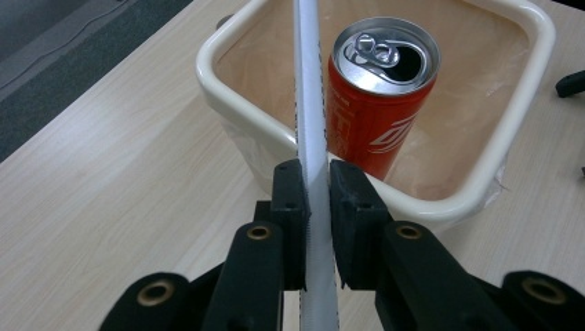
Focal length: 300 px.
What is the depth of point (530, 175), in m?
0.283
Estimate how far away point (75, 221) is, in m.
0.284
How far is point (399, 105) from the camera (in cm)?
14.8
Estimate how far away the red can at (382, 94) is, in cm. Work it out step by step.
Real size: about 5.2 cm
Edge pixels: (329, 66), (417, 112)
Size in the image = sqrt((417 - 329)^2 + (112 - 66)^2) = 99 px
Depth = focal length * real size / size in the image = 300 * 5.2 / 99 = 15.8 cm
